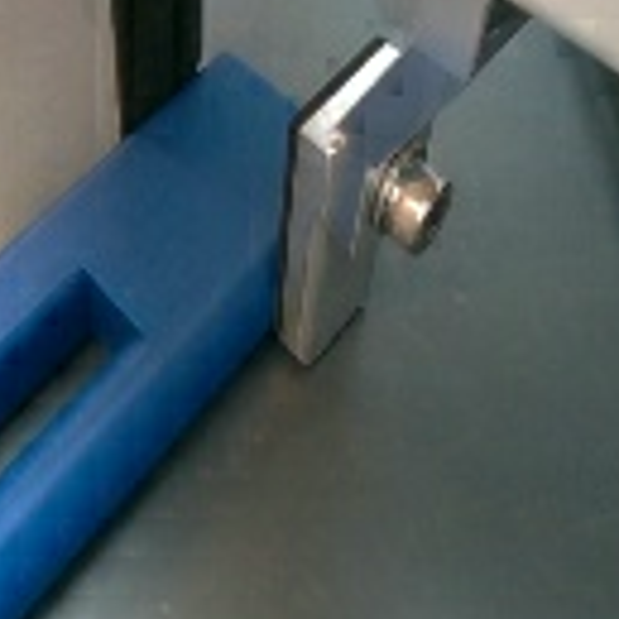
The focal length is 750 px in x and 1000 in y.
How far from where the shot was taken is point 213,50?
179mm

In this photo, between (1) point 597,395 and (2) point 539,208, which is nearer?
(1) point 597,395

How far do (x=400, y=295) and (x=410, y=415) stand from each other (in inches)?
0.81

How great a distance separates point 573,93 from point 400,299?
2.56 inches

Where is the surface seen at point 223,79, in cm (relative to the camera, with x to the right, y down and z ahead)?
(-1.9, -3.7, 16.1)

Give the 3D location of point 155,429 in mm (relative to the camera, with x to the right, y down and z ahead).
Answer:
(-26, 15, 126)

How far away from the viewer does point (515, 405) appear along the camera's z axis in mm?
141

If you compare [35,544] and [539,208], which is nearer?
[35,544]

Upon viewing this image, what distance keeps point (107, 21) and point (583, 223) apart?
10.1 centimetres

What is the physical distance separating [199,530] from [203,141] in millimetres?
61

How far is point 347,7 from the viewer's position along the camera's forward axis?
19.1cm

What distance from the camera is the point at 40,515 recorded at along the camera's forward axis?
112mm

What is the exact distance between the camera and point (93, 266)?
0.134m

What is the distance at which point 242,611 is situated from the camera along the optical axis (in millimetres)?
116

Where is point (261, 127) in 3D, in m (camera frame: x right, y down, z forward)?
(-0.010, -0.028, 0.155)

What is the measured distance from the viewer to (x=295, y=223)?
0.127m

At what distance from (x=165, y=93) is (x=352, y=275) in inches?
2.03

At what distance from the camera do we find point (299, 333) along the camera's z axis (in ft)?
0.449

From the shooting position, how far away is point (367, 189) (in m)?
0.124

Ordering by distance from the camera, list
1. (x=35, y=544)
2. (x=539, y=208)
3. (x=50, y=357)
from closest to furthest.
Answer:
(x=35, y=544)
(x=50, y=357)
(x=539, y=208)

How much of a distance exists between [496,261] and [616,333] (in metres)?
0.024

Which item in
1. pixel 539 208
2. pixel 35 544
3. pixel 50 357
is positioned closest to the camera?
pixel 35 544

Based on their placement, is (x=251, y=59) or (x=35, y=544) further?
(x=251, y=59)
